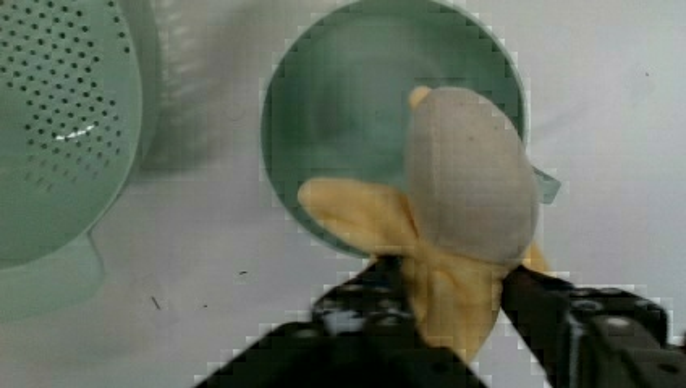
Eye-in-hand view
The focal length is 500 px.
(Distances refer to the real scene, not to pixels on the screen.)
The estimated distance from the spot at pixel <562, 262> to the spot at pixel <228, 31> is 24.7 centimetres.
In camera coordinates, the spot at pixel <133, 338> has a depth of 28.3 centimetres.
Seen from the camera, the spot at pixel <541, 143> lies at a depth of 30.0 centimetres.
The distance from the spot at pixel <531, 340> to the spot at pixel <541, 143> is 17.9 centimetres.
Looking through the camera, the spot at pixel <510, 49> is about 31.1 centimetres away.
